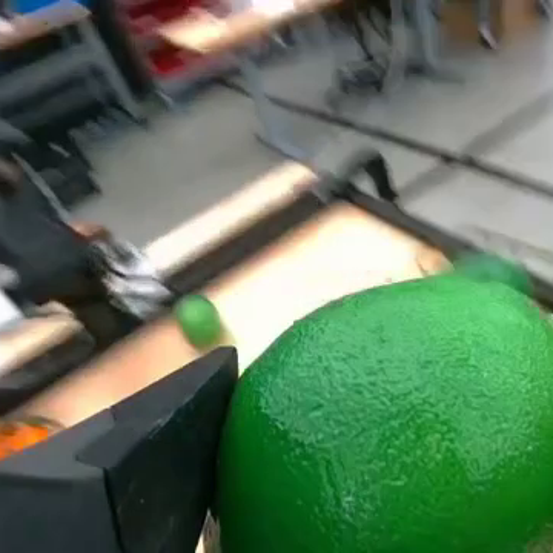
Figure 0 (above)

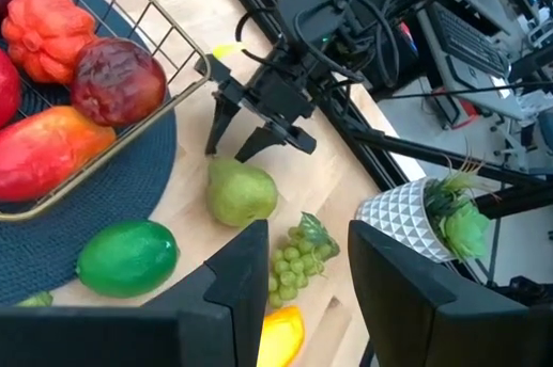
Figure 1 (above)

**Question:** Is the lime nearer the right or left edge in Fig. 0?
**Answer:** right

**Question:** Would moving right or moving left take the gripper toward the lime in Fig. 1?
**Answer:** left

